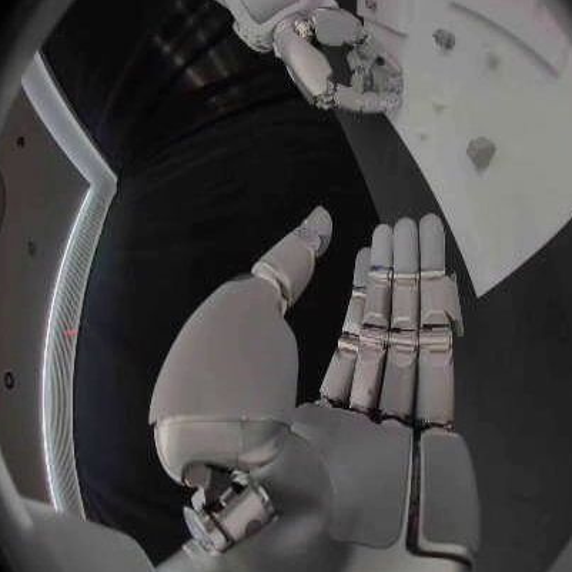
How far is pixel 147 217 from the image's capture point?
0.990 metres

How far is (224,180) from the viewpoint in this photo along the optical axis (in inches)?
39.11

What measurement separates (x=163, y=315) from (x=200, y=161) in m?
0.835

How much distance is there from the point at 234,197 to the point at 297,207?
12.94 inches

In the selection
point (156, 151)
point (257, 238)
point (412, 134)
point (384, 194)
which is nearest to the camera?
point (412, 134)

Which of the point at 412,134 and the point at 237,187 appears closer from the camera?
the point at 412,134

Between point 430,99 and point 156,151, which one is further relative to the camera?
point 156,151

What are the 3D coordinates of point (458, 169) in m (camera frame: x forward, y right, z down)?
(0.130, 0.168, -0.097)

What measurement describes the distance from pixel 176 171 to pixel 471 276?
4.857 ft

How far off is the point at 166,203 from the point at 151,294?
49.3 centimetres

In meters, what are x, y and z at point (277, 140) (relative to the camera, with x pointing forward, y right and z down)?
(1.077, -0.069, -0.717)

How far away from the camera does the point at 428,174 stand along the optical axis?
180 millimetres

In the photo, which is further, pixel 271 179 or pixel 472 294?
pixel 271 179

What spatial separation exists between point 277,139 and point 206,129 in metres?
0.655

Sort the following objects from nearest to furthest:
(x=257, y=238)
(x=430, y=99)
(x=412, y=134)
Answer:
1. (x=430, y=99)
2. (x=412, y=134)
3. (x=257, y=238)

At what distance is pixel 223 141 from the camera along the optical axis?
1.156 metres

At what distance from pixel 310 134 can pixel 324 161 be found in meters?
0.254

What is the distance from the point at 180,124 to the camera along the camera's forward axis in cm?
122.4

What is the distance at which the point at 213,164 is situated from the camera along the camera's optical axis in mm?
1073

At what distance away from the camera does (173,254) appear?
849 mm

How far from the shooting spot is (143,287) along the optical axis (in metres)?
0.795

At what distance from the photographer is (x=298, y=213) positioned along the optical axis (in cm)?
82.6

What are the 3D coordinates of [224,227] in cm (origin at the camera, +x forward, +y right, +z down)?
(86.4, -28.5, -21.5)
